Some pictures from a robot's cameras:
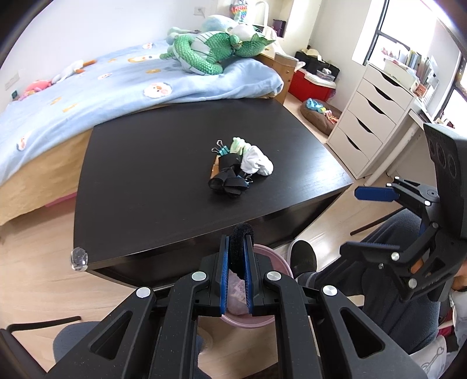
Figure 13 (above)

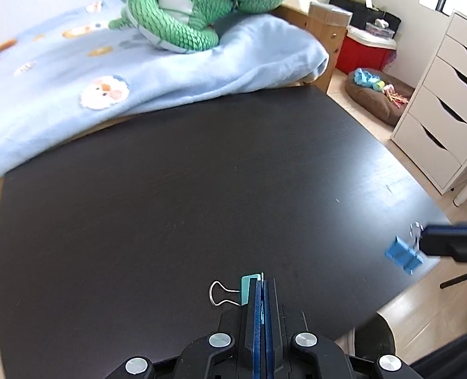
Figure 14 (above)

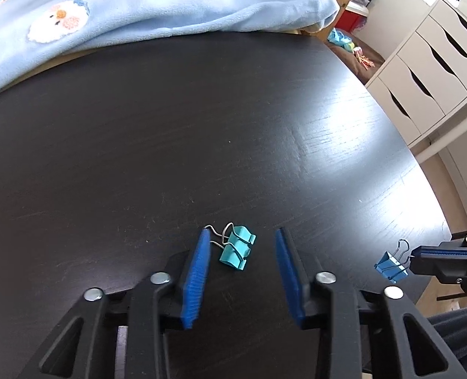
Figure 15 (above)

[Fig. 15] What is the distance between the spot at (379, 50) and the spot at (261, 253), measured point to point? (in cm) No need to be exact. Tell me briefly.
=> roughly 168 centimeters
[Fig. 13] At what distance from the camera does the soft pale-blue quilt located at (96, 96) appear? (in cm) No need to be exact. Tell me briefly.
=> About 38 centimeters from the camera.
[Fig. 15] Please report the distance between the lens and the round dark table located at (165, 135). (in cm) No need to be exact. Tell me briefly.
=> It's about 17 centimeters away.
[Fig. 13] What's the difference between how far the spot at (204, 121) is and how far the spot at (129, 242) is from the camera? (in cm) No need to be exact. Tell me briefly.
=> 18 centimeters farther.
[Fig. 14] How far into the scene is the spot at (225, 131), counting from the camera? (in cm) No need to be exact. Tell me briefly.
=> About 37 centimeters.
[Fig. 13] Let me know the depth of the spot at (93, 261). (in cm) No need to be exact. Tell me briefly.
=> 19 centimeters.
